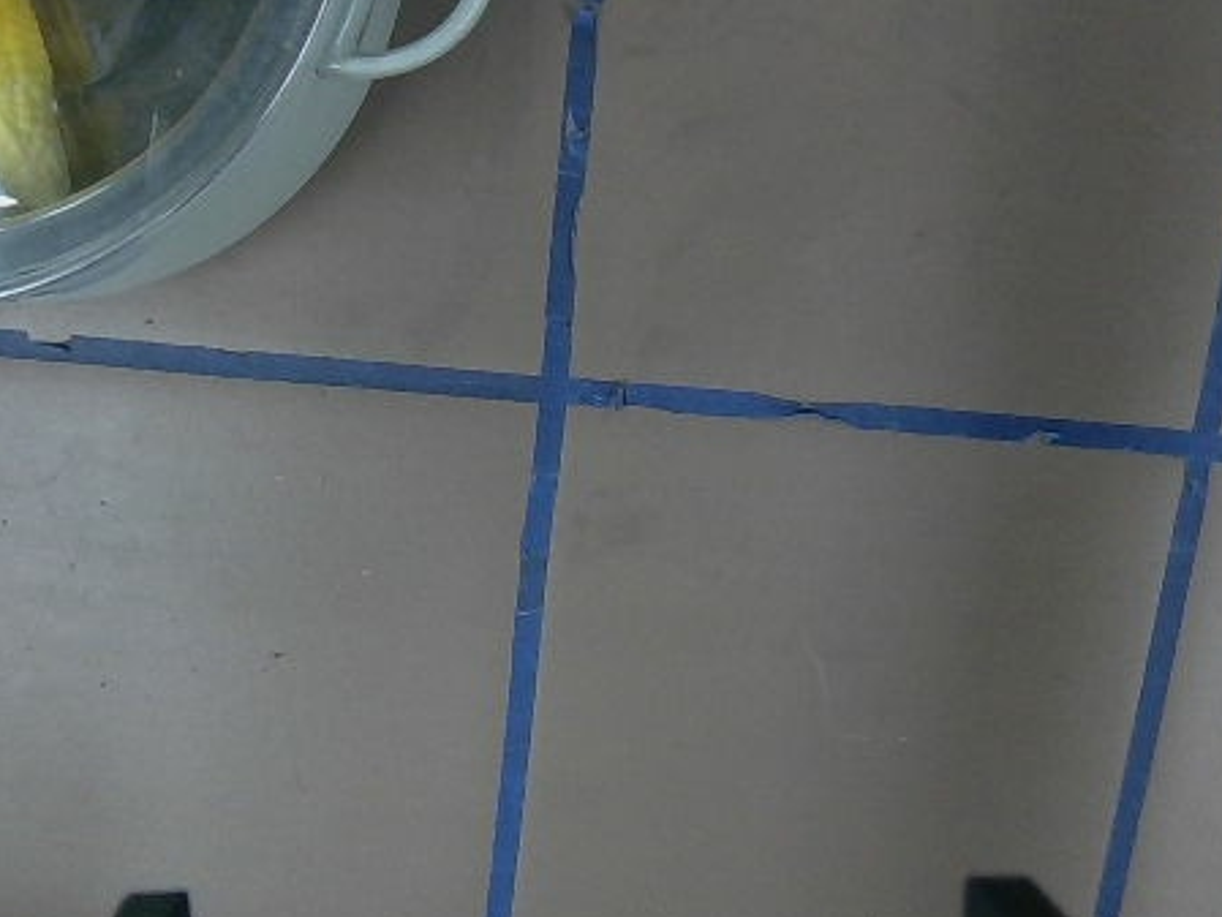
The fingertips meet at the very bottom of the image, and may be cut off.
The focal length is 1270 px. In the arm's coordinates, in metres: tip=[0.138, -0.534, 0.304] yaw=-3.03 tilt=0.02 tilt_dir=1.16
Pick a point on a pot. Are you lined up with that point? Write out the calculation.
Pot: pixel (243, 208)
Going straight down, the gripper lands at: (518, 505)
Offset right in the picture: about -0.079 m
Offset up in the picture: about 0.103 m
Picture right, in the arm's axes = (cos(yaw), sin(yaw)) = (cos(-3.03), sin(-3.03)) = (-0.994, -0.111)
Picture up, in the arm's axes = (-sin(yaw), cos(yaw)) = (0.111, -0.994)
Move = offset right * picture right + offset up * picture up = -0.079 * (-0.994, -0.111) + 0.103 * (0.111, -0.994) = (0.090, -0.094) m
Goal = tip + move = (0.138, -0.534) + (0.090, -0.094) = (0.228, -0.628) m
Length of the move = sqrt(0.090^2 + (-0.094)^2) = 0.130 m
Lined up (within 0.02 m)? 0.130 >= 0.02, so no
